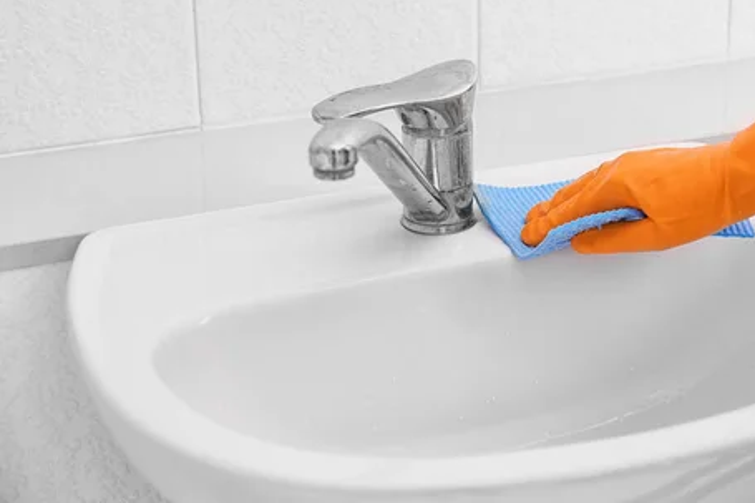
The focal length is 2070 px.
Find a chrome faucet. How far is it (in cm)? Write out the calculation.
Location: (422, 150)
Edge pixels: (322, 100), (472, 178)
Span in the image = √((472 - 322)² + (178 - 100)²) = 169 px
Physical span ≈ 11.2 cm
Depth = focal length × physical span / span in the image = 2070 × 11.2 / 169 = 137.2 cm
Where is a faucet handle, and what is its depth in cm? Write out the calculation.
Location: (412, 98)
Edge pixels: (312, 110), (475, 88)
Span in the image = √((475 - 312)² + (110 - 88)²) = 164 px
Physical span ≈ 10.9 cm
Depth = focal length × physical span / span in the image = 2070 × 10.9 / 164 = 137.6 cm
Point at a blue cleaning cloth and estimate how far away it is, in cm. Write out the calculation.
Location: (561, 236)
Edge pixels: (482, 209), (754, 233)
Span in the image = √((754 - 482)² + (233 - 209)²) = 273 px
Physical span ≈ 19.0 cm
Depth = focal length × physical span / span in the image = 2070 × 19.0 / 273 = 144.1 cm
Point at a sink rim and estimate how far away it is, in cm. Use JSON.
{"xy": [584, 457], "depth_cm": 115.6}
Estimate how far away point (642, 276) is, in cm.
144.9
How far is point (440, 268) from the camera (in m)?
1.391
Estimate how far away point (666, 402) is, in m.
1.449
